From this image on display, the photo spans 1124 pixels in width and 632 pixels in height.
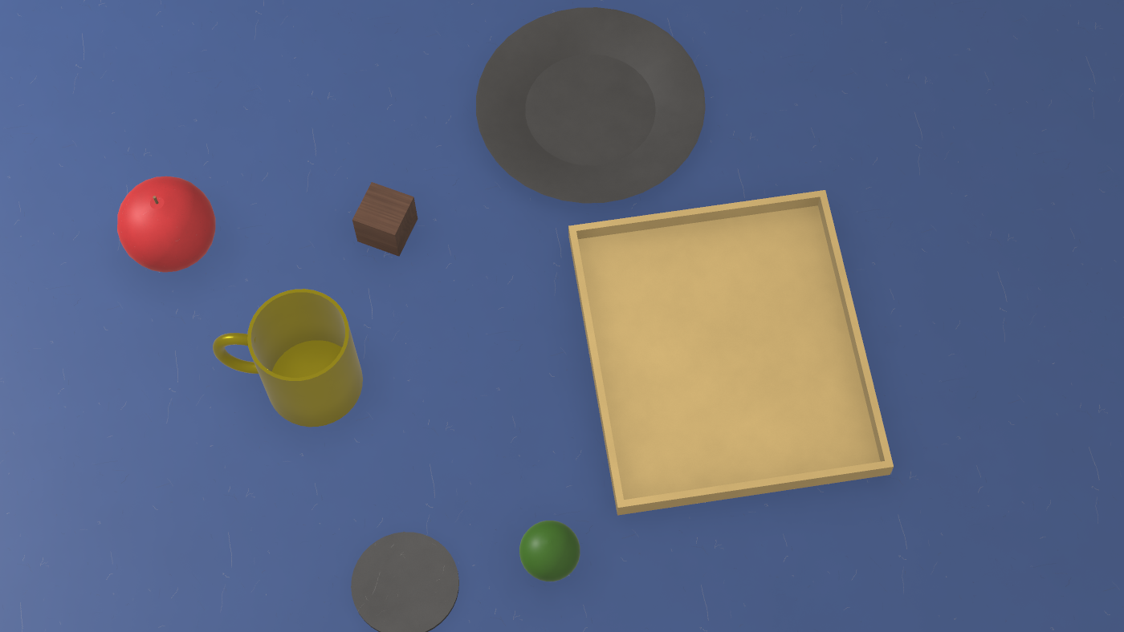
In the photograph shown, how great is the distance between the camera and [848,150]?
162.5 cm

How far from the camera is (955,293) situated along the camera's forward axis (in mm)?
1562

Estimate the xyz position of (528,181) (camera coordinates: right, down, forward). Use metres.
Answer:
(-0.030, -0.121, 1.598)

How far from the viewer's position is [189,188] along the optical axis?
5.052 feet

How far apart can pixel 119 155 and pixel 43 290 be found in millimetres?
147

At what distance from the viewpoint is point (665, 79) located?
1648 mm

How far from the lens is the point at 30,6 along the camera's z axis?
170.2cm

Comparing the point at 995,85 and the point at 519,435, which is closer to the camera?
the point at 519,435

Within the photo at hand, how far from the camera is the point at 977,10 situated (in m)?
1.69

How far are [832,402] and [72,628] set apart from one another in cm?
65.6

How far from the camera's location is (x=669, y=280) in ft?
5.14

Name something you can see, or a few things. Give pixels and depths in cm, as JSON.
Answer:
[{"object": "coaster", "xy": [405, 583], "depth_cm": 145.2}, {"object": "mug", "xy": [299, 350], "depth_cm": 154.1}]

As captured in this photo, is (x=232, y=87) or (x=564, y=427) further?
(x=232, y=87)

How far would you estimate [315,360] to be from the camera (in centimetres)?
153.7

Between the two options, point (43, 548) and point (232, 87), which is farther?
point (232, 87)

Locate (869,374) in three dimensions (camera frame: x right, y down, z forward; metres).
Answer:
(0.260, 0.050, 1.509)

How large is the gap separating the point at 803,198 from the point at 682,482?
0.28 m

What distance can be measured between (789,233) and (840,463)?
22.0cm
